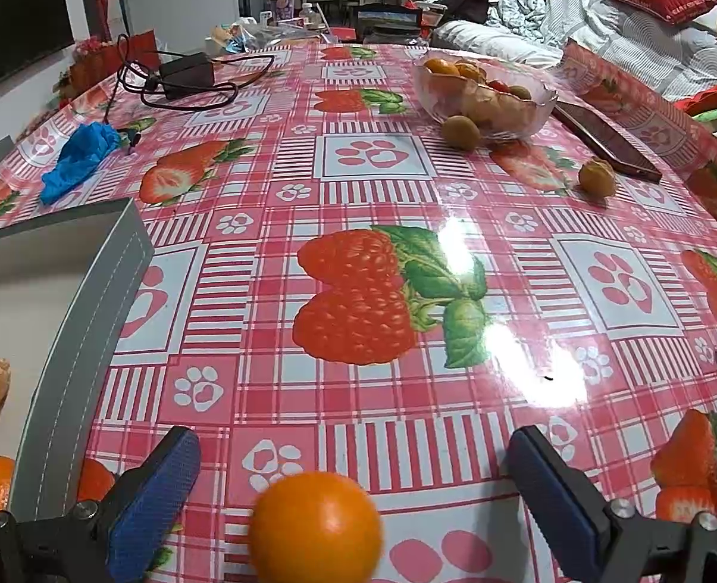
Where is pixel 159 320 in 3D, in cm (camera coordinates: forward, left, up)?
(14.0, 8.5, -1.1)

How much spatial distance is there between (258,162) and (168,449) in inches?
7.61

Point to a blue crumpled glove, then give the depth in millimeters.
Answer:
[80,156], 249 millimeters

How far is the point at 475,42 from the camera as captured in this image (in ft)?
5.32

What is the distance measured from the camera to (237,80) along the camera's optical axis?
0.40 meters

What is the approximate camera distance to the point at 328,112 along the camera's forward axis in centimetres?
29.0

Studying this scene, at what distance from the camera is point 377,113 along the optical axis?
0.951ft

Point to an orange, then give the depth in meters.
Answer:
[316,536], 0.063 meters

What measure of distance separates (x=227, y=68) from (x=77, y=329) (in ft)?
1.66

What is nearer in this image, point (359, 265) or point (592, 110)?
point (359, 265)

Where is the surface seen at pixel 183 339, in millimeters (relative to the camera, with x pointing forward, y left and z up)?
(134, 70, -18)

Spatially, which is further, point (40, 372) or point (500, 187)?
point (500, 187)

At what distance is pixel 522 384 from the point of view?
0.12 metres

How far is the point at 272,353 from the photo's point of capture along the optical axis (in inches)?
5.15

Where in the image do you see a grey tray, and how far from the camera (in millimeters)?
[83,302], 107 millimeters

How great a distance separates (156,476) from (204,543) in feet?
0.10

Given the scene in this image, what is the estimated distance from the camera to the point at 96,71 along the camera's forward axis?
58.75 inches

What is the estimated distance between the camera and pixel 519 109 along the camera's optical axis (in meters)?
0.23

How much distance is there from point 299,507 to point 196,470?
0.162 feet

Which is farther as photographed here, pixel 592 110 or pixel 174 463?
pixel 592 110
